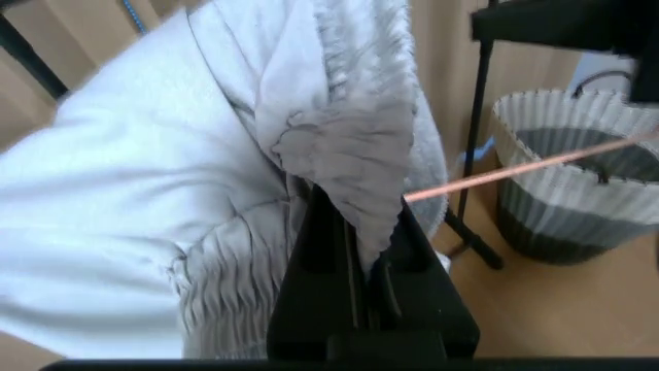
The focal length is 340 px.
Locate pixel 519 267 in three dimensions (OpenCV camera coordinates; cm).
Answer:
(65.1, 26.9, 111.1)

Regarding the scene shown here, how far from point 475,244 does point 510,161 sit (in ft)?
1.086

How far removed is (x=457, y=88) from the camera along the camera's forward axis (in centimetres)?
104.5

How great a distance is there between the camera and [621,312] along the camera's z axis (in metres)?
0.959

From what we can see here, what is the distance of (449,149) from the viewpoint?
49.02 inches

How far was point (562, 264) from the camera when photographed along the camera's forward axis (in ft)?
3.400

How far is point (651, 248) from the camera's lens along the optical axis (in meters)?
1.027

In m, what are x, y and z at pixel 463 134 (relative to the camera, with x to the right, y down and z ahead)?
(0.506, -0.194, 1.217)

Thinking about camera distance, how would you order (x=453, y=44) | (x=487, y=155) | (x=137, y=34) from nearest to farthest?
(x=137, y=34)
(x=453, y=44)
(x=487, y=155)

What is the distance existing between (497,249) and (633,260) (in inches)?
15.12

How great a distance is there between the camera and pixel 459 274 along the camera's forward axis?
1120 millimetres

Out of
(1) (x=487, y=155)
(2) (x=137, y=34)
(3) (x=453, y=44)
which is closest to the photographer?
(2) (x=137, y=34)

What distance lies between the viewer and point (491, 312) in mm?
1035

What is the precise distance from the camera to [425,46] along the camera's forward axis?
896mm

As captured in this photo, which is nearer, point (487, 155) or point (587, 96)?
point (587, 96)

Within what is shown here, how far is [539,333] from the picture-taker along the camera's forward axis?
3.171 ft

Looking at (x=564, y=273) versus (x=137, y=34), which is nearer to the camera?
(x=137, y=34)

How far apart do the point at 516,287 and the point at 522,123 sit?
527 millimetres

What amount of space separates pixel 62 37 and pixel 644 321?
152.0 cm

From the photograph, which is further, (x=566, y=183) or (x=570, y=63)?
(x=570, y=63)

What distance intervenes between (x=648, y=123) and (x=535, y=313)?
2.055 ft

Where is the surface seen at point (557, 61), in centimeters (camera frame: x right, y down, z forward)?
(85.9, -46.8, 121.7)

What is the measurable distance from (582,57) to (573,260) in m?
0.809
